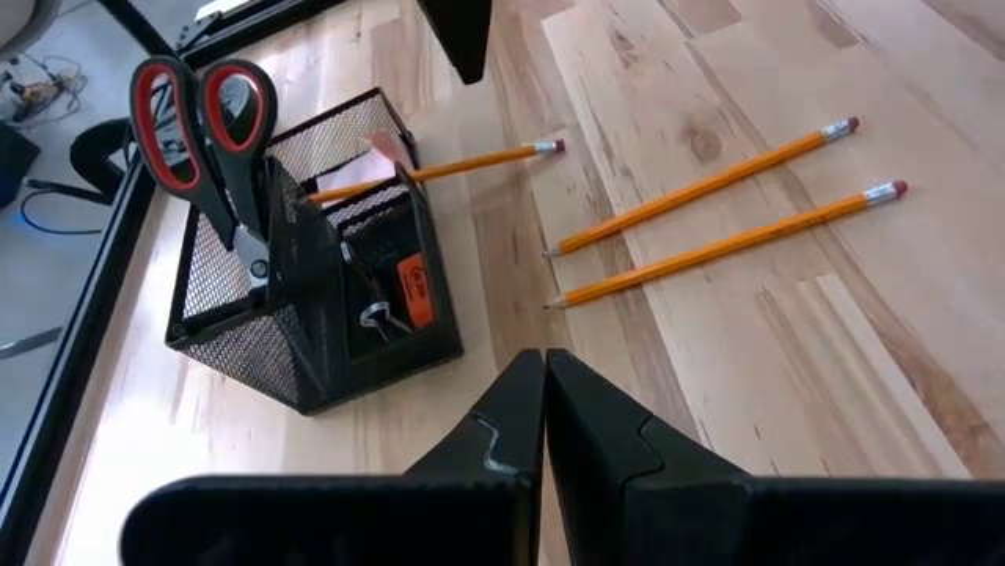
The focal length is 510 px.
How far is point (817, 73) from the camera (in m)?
0.31
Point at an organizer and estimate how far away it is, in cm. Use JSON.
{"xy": [277, 335], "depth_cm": 24.2}
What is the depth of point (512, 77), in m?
0.41
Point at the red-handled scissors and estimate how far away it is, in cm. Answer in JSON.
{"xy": [200, 180], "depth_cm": 26.1}
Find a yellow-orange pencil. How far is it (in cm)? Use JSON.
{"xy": [845, 126], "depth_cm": 28.1}
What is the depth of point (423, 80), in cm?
44.9
